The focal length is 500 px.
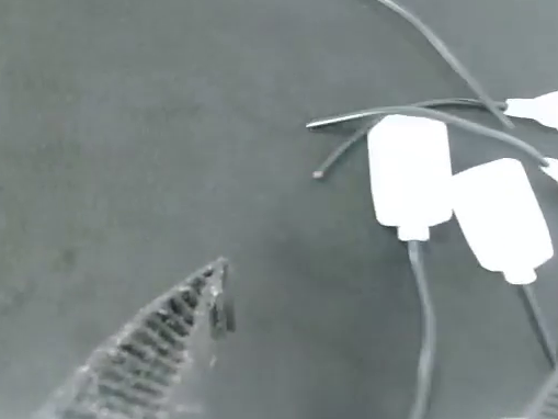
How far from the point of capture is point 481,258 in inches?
9.23

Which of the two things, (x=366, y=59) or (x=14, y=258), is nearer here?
(x=14, y=258)

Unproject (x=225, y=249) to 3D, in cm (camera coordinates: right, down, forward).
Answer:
(-2.2, 1.6, 20.1)

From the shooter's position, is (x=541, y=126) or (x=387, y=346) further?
(x=541, y=126)

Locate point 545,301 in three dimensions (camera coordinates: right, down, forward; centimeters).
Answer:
(12.6, 4.3, 24.0)

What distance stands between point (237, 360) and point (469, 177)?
140 mm

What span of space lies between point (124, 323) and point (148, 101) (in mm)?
91

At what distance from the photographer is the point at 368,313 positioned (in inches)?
8.38

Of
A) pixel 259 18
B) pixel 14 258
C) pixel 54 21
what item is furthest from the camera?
pixel 259 18

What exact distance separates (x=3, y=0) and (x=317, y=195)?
0.153 metres

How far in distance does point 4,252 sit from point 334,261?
12.8 cm

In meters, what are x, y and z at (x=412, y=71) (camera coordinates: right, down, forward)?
(0.068, -0.070, 0.254)

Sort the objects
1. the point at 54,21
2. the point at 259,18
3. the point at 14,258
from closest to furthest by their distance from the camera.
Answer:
the point at 14,258 → the point at 54,21 → the point at 259,18

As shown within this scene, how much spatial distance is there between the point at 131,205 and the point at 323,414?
4.37 inches

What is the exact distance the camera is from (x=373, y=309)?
0.701 feet

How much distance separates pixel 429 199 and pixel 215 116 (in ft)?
0.338

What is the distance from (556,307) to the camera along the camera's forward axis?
0.241 metres

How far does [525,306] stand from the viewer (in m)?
0.236

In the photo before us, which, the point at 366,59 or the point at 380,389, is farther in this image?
the point at 366,59

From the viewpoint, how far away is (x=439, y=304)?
224mm

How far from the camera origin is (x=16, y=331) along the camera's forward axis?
172mm

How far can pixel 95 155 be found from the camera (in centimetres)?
19.6

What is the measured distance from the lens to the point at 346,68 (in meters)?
0.243
